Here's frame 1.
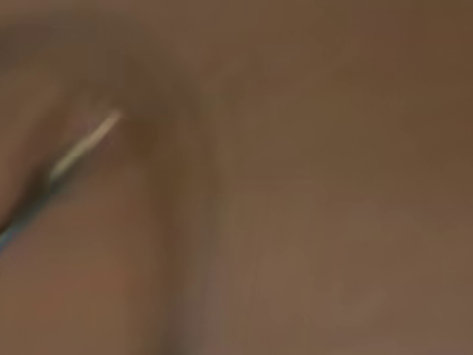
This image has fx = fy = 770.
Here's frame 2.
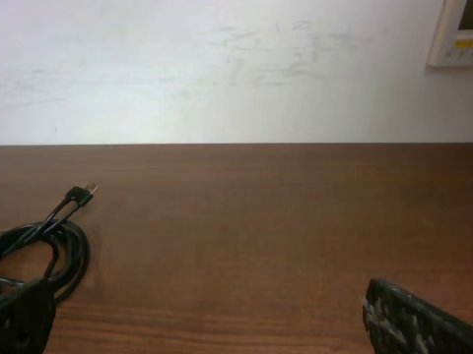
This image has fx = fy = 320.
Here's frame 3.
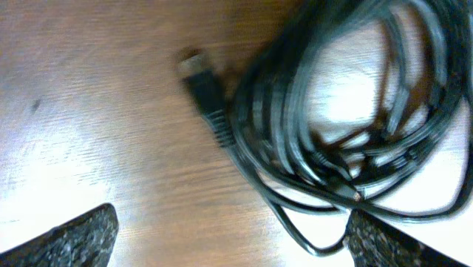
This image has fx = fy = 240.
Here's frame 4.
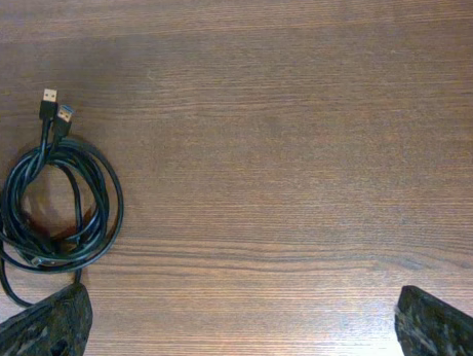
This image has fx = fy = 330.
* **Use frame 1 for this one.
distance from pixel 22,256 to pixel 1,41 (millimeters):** 110
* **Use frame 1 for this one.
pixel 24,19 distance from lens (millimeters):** 369
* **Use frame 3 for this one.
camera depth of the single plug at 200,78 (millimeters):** 114
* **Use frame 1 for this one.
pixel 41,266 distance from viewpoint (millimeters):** 329
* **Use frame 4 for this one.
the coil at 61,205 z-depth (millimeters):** 372
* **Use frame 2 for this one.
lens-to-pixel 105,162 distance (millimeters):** 559
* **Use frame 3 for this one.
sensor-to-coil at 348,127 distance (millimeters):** 144
